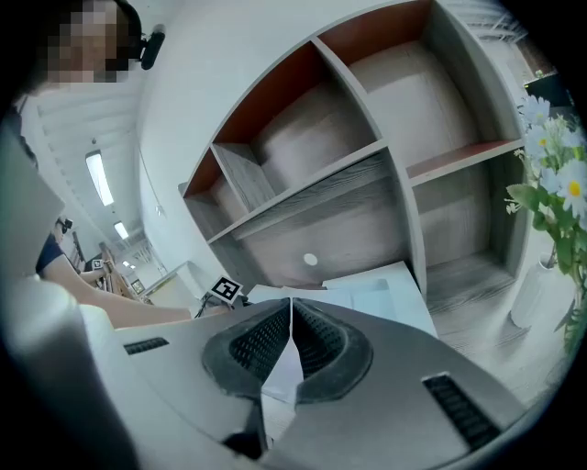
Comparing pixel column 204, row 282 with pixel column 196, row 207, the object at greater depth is pixel column 204, row 282.
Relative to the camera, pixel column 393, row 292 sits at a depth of 248 mm.
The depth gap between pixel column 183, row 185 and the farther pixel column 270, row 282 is 183 mm.
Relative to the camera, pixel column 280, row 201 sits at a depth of 274 mm.
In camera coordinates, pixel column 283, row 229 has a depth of 465 mm.
